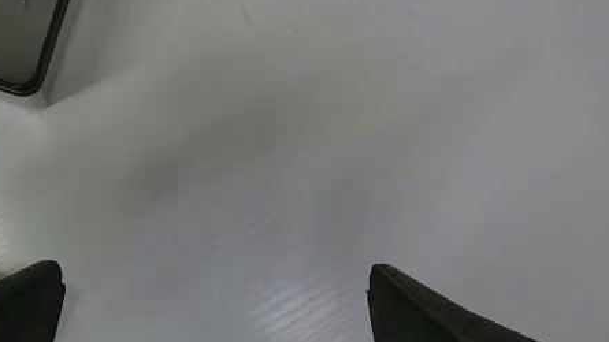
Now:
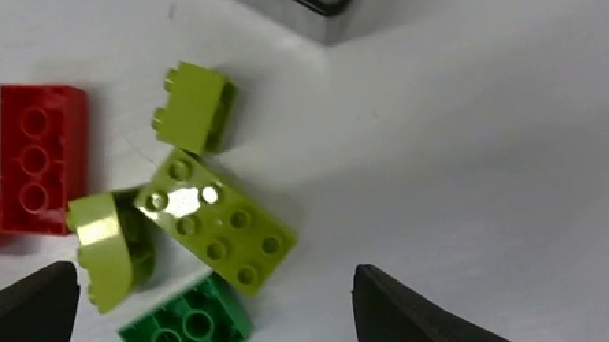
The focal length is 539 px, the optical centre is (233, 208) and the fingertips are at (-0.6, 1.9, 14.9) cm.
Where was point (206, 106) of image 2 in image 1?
out of view
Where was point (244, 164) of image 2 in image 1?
out of view
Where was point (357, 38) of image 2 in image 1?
[68, 97]
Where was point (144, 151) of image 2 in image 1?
out of view
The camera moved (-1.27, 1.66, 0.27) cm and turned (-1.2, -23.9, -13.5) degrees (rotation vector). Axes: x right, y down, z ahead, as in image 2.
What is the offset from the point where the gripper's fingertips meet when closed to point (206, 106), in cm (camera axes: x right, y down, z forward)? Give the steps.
Match in image 1: out of view, so can't triangulate
Estimated depth ≈ 20.7 cm
Right of the camera = (x - centre x) * depth / focal length = (206 - 233) * 20.7 / 539 = -1.0 cm
Down from the camera = (y - centre y) * depth / focal length = (106 - 208) * 20.7 / 539 = -3.9 cm
Offset = (right, down, depth) - fingertips = (-1.0, -3.9, 20.7) - (-0.6, 1.9, 14.9) = (-0.4, -5.8, 5.8) cm
Between the fingers? no
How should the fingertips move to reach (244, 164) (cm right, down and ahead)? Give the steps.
Match in image 1: out of view, so can't triangulate
Estimated depth ≈ 23.4 cm
Right of the camera = (x - centre x) * depth / focal length = (244 - 233) * 23.4 / 539 = 0.5 cm
Down from the camera = (y - centre y) * depth / focal length = (164 - 208) * 23.4 / 539 = -1.9 cm
Offset = (right, down, depth) - fingertips = (0.5, -1.9, 23.4) - (-0.6, 1.9, 14.9) = (1.1, -3.8, 8.5) cm
Between the fingers? no
